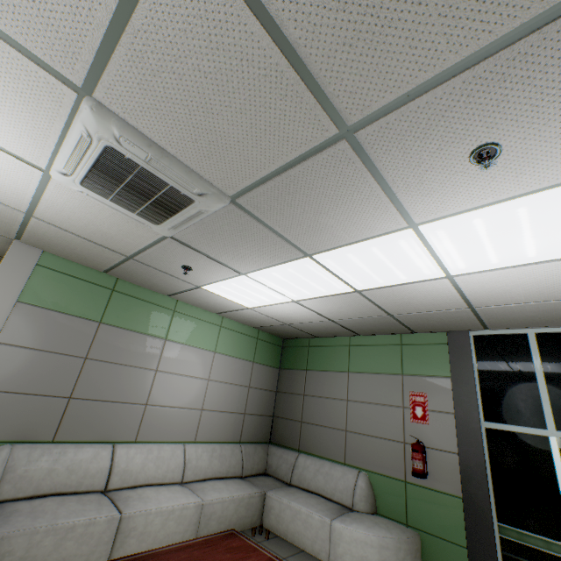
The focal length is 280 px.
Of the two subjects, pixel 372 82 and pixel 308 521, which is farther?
pixel 308 521

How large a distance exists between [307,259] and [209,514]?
12.1 feet

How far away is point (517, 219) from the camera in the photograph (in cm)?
192

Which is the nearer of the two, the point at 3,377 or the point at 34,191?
the point at 34,191

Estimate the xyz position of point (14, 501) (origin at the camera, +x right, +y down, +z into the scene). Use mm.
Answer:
(-2736, 2276, 2885)

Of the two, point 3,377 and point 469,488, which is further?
point 469,488

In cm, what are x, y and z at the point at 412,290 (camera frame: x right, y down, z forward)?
(151, 12, 321)

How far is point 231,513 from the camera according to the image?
4000mm

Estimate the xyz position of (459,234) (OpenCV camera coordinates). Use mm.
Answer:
(1377, -353, 2154)

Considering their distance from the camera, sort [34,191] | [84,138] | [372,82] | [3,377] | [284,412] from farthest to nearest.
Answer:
[284,412], [3,377], [34,191], [84,138], [372,82]

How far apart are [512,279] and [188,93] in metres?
3.09

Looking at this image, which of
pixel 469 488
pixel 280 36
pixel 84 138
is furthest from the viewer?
pixel 469 488

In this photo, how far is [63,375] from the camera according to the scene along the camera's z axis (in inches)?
141

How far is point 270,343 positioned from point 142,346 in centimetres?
282

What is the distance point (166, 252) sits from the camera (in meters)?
3.18

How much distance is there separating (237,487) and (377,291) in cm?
369

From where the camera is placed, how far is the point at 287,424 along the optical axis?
5.78 meters

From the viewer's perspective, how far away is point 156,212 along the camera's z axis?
2350 millimetres

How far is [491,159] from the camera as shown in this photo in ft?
4.96

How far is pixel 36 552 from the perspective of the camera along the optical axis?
2.53m

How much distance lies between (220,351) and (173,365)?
96 centimetres

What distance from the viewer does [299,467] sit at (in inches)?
196

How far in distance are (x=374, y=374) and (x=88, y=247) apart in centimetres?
474
